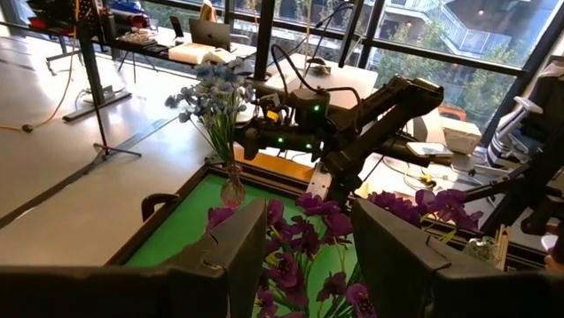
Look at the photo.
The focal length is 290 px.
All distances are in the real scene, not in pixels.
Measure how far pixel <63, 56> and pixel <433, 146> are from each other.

4.07 metres

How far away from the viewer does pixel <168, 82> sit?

3.66 metres

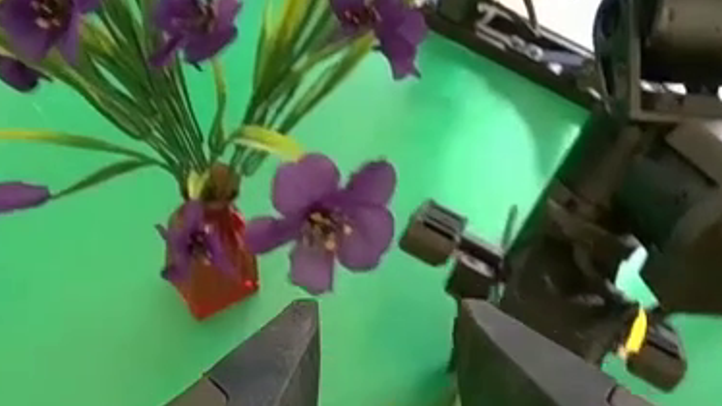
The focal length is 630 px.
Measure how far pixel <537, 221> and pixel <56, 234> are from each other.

0.34 metres

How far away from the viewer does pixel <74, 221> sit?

0.46 metres

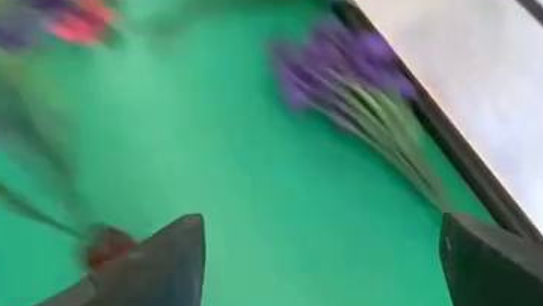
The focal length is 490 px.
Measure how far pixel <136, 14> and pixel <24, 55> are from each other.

0.14 metres

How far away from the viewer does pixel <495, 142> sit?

1.50 metres

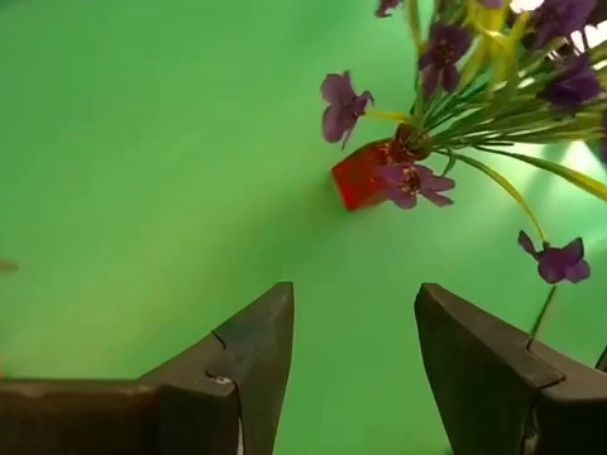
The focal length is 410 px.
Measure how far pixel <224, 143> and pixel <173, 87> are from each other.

0.08 metres

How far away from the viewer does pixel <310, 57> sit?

0.48 metres

